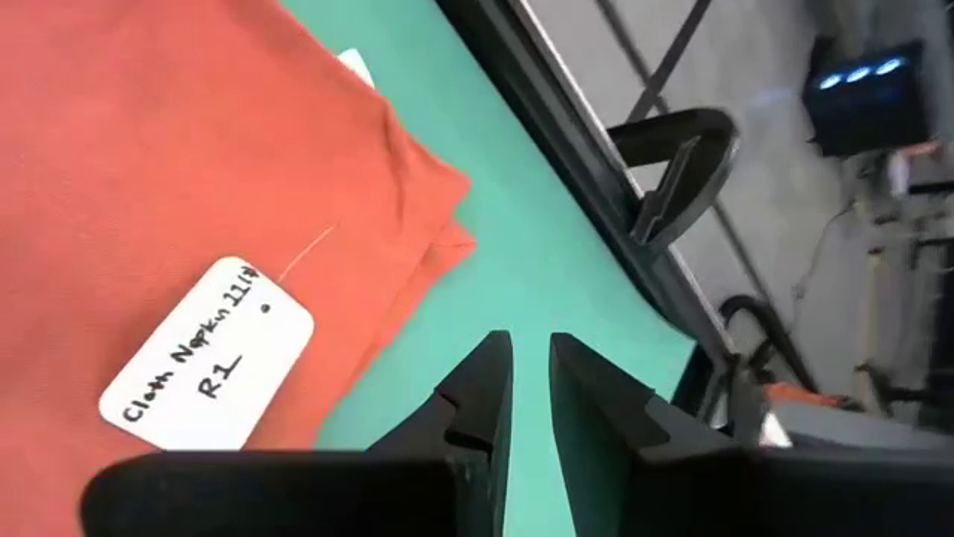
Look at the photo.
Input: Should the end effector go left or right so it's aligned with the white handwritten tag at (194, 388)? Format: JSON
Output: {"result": "left"}
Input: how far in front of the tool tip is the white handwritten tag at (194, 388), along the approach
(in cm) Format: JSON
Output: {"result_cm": 2.3}
